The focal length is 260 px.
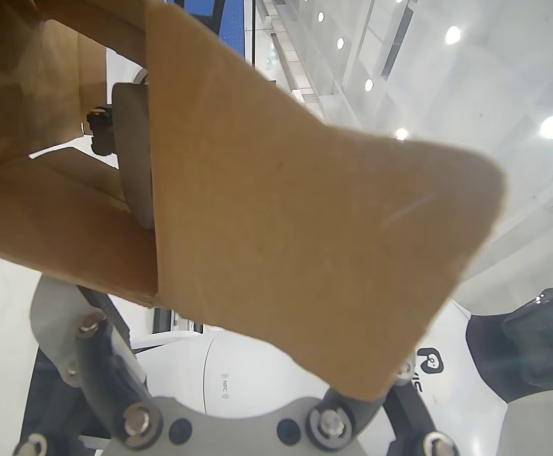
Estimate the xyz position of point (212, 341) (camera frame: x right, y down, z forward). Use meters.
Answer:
(-0.123, 0.222, 0.468)

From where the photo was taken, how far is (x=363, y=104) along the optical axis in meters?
5.51

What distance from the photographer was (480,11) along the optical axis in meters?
3.46

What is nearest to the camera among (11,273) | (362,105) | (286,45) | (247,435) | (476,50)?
(247,435)

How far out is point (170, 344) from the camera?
469mm

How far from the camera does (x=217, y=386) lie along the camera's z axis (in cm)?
39.4

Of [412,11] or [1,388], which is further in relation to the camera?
[412,11]

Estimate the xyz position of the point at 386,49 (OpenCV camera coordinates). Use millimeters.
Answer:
(1902, -3098, 4825)

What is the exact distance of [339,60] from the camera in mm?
5877

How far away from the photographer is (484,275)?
404.9cm

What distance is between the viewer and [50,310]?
68mm

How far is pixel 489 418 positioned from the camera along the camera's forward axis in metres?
0.32

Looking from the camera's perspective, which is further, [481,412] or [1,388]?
[481,412]

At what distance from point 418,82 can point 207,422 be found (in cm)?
547.2

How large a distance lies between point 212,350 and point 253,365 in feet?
0.29

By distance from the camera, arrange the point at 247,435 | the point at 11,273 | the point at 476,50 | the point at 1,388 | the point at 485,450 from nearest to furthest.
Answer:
the point at 247,435 → the point at 1,388 → the point at 11,273 → the point at 485,450 → the point at 476,50

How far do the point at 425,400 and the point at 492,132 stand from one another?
180.27 inches

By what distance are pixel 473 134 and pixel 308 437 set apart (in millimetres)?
4918

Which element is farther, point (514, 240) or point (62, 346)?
point (514, 240)

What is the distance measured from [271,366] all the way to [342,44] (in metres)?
6.70

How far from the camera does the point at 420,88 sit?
443.7 centimetres

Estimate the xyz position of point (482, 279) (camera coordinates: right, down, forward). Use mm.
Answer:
(3115, 784, 4077)

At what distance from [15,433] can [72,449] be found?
28.5 cm
